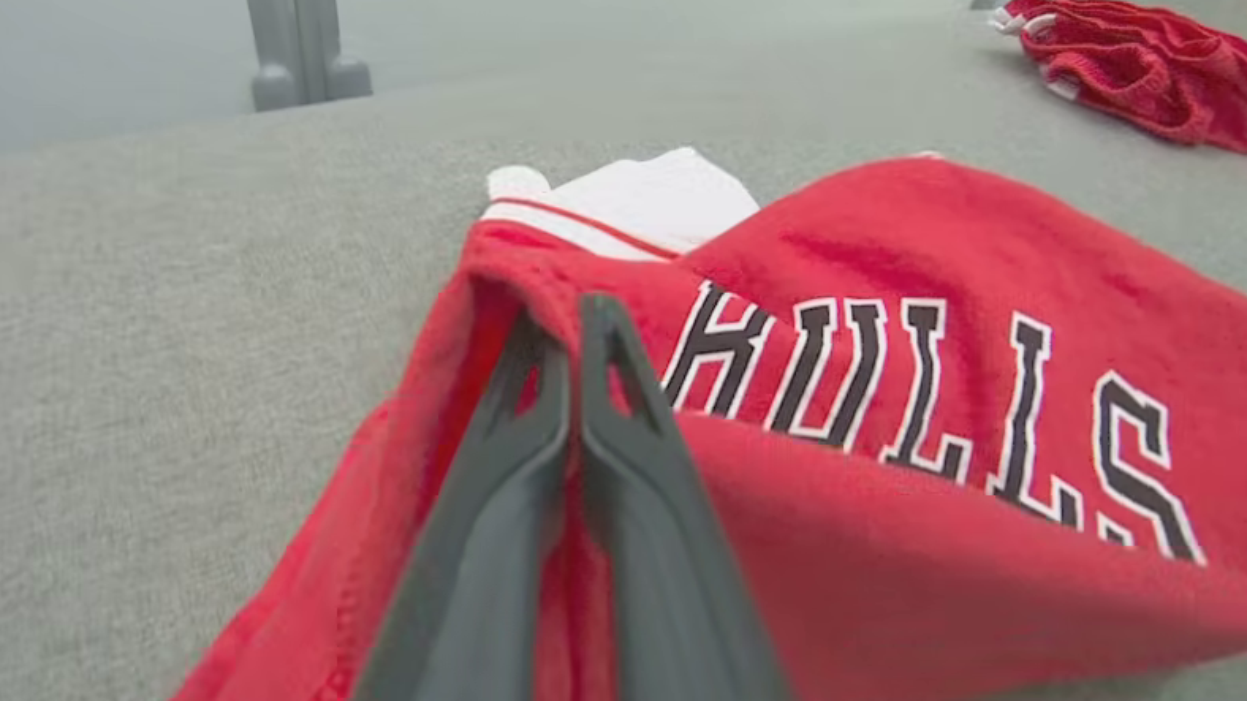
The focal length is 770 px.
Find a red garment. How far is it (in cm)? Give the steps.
Location: (1211, 89)
Endpoints: (1147, 130), (1183, 17)
Apparent size = sqrt((1183 - 1147)**2 + (130 - 17)**2) = 119 px
True size ~ 6.9 cm
Distance = focal length * true size / apparent size = 770 * 6.9 / 119 = 44.6 cm
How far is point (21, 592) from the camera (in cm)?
19.6
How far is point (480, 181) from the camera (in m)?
0.35
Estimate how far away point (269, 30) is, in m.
0.69
